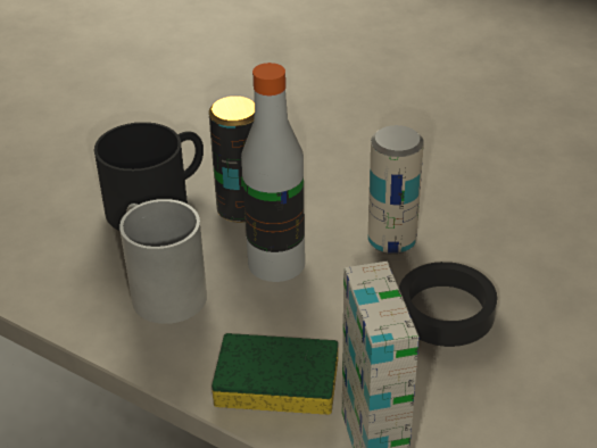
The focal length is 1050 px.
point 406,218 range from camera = 108.3 centimeters.
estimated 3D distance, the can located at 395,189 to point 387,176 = 1.7 centimeters.
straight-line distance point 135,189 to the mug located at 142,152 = 8.9 centimeters.
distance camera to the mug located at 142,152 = 118.6 centimeters.
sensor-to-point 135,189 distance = 110.8 centimeters.
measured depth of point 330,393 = 92.6 centimeters.
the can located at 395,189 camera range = 105.6 centimeters.
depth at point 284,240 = 105.2 centimeters.
